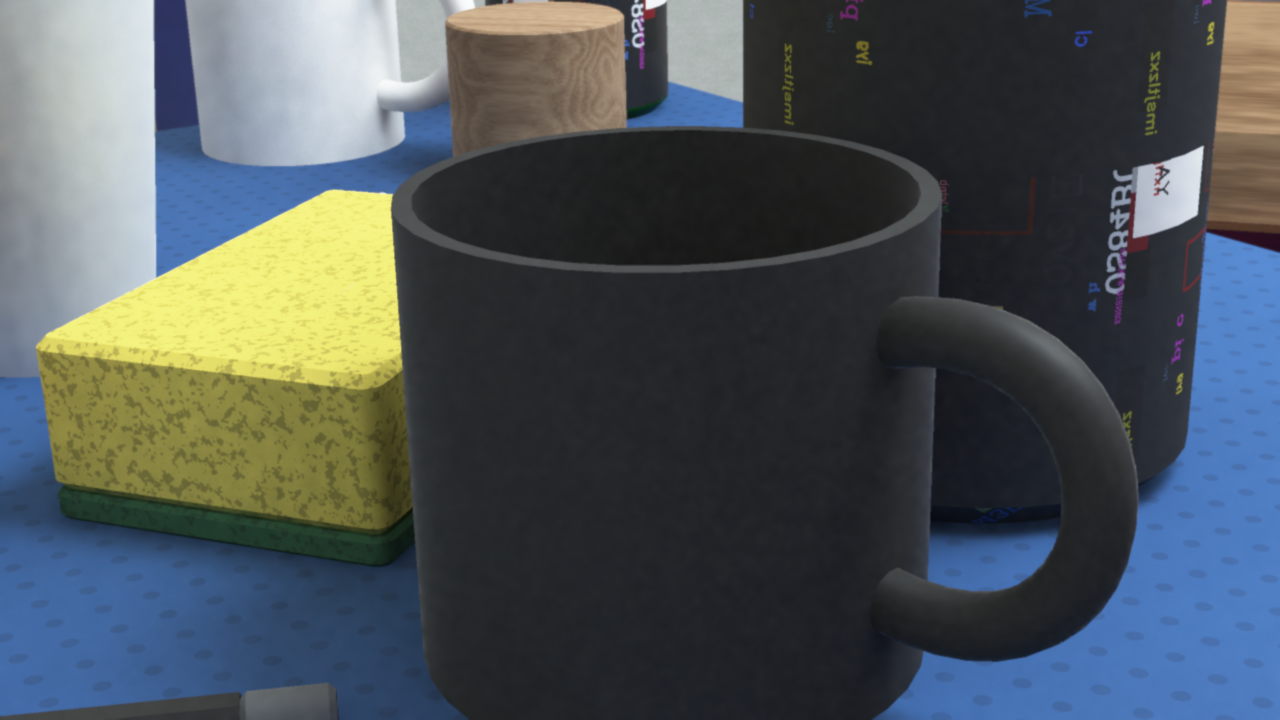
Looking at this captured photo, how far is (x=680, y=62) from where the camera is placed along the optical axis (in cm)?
420.8

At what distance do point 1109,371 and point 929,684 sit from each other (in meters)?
0.07

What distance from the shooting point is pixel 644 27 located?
63.5 centimetres

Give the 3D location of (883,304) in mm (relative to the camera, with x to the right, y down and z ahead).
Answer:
(33, -8, 246)

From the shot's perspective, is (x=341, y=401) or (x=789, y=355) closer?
(x=789, y=355)

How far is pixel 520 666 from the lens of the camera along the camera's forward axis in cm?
26.0

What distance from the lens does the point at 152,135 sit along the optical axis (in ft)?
1.38

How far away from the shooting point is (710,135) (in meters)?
0.30

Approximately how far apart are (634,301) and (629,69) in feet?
1.35

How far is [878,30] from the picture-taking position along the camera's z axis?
300 millimetres

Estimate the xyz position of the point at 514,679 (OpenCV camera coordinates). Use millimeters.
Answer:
(-18, 47, 261)

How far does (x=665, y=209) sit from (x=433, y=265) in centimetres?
7.2

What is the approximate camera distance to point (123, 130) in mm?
405

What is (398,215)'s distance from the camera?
0.853ft

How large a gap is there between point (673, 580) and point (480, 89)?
0.32 m

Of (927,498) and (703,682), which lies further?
(927,498)

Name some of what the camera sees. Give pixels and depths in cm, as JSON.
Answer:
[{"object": "sponge", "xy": [246, 393], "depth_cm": 31.6}, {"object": "mug", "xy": [711, 430], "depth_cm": 24.0}]

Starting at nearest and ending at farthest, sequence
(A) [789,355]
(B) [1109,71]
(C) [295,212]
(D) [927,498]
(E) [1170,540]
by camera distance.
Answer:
(A) [789,355]
(D) [927,498]
(B) [1109,71]
(E) [1170,540]
(C) [295,212]
